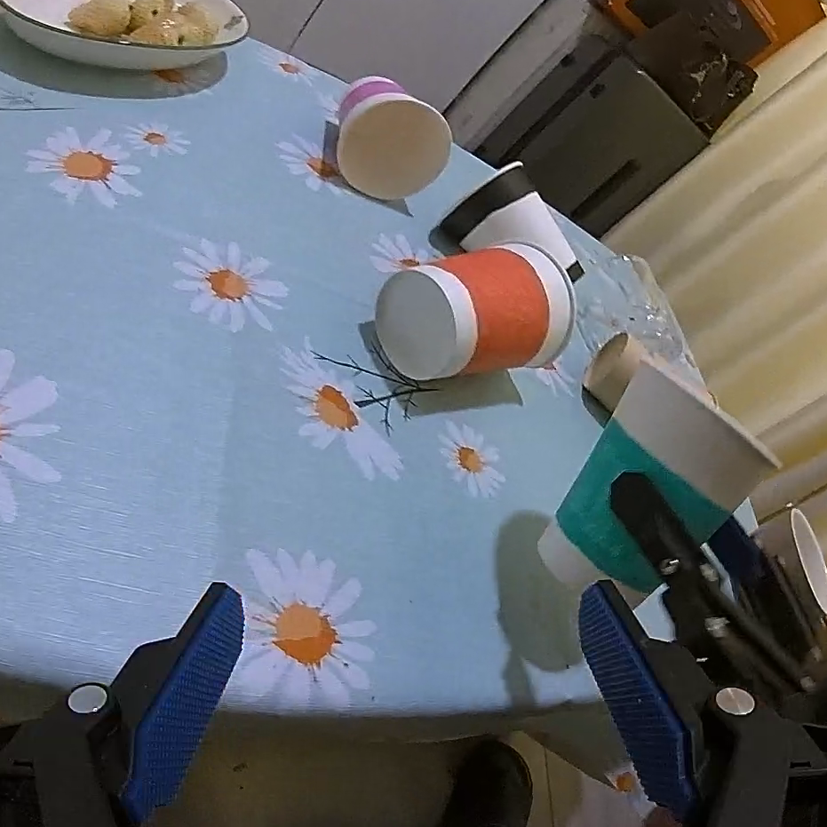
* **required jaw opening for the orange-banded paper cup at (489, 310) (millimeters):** 59
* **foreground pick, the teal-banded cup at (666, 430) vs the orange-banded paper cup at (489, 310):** teal-banded cup
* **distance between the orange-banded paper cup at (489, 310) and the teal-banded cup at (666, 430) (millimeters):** 105
